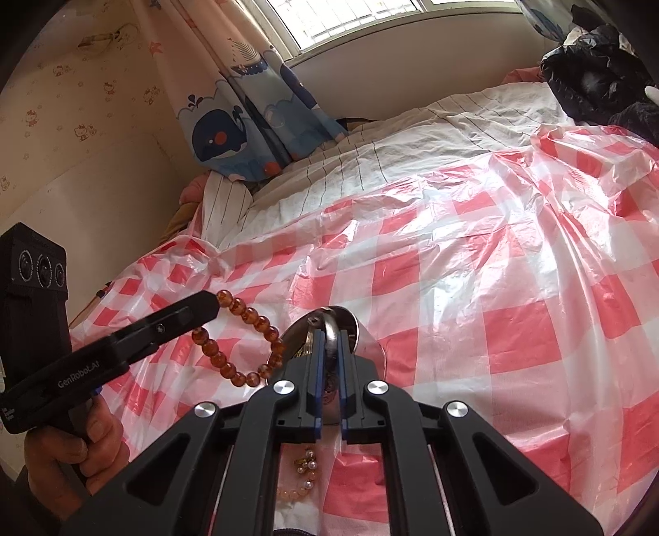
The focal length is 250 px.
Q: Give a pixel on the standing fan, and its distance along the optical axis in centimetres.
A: I don't see the standing fan anywhere in the frame.
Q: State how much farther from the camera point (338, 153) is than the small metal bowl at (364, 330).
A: 54.4 cm.
